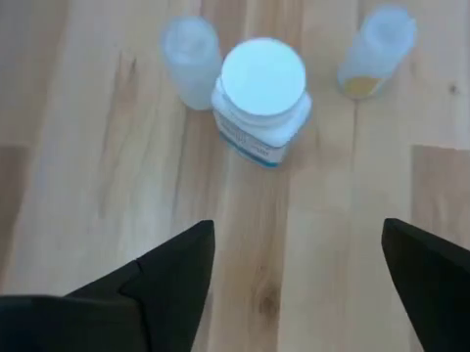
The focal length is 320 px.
Across and up/down, how far is the white-capped bottle seen at (385, 39) from where the TCP is pointing? A rough figure will do. Say it as you would aloud.
two inches right, three inches up
So if I just push forward from here, do I pass within 0.72 inches of the white bottle seen at (260, 97)? Answer yes or no.
no
remaining gripper advance to the white bottle seen at (260, 97)? A rough figure will do. Say it as you would aloud.
two inches
